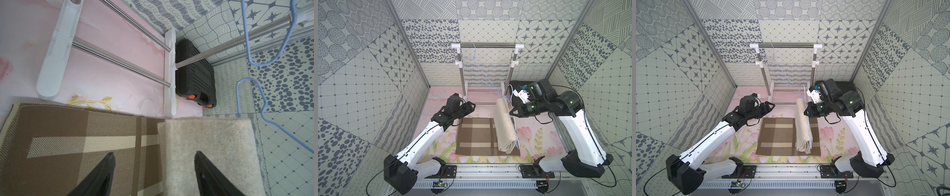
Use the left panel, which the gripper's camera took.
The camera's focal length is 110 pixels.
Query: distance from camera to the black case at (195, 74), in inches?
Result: 21.6 inches
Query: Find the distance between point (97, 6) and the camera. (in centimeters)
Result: 32.4 centimeters
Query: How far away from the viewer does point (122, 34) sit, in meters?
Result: 0.372 meters
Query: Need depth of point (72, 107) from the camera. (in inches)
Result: 9.6 inches
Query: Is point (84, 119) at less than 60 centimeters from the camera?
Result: yep
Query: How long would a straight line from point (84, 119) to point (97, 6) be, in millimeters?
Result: 306 millimeters
